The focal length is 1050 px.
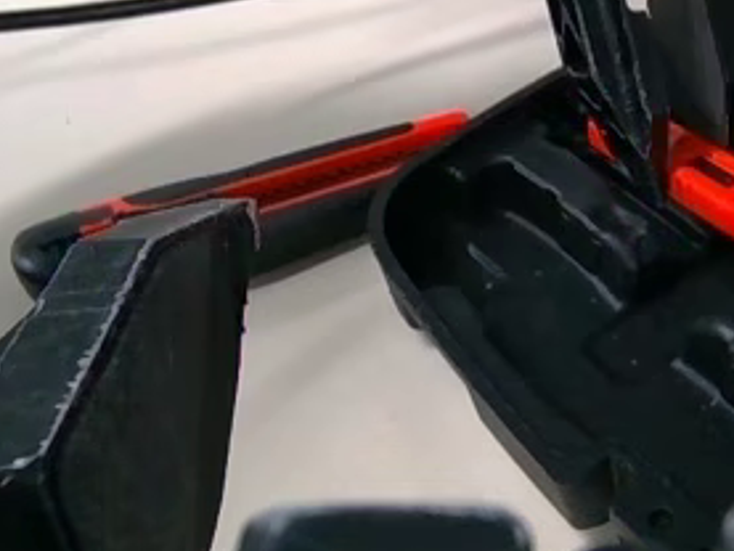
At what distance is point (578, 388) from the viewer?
23.5cm

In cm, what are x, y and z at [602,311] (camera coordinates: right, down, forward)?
(5.7, 0.8, 24.9)

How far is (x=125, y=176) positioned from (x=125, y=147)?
0.55 inches

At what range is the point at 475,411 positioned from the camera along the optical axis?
0.249 m

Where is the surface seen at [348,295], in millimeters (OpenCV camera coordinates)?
(-4, 4, 283)

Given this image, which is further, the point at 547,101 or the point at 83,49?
the point at 83,49

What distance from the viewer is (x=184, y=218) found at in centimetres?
9.4

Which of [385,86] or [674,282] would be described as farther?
[385,86]

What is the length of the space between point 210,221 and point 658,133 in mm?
173

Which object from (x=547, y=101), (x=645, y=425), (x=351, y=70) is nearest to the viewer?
(x=645, y=425)

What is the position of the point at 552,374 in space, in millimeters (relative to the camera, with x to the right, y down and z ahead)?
(43, 22, 239)

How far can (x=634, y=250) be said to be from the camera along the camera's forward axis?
0.251m

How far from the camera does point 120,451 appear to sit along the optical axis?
0.070 m

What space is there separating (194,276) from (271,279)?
0.205m

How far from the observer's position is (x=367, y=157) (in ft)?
0.991

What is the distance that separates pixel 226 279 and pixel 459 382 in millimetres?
164

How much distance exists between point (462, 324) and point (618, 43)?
7.6 centimetres

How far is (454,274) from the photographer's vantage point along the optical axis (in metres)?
0.266

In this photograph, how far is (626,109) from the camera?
0.793 feet

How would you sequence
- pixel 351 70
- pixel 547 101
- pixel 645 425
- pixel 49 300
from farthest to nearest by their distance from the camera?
1. pixel 351 70
2. pixel 547 101
3. pixel 645 425
4. pixel 49 300

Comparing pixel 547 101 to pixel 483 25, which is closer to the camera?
pixel 547 101

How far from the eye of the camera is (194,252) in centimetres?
8.9

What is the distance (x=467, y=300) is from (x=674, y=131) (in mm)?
67
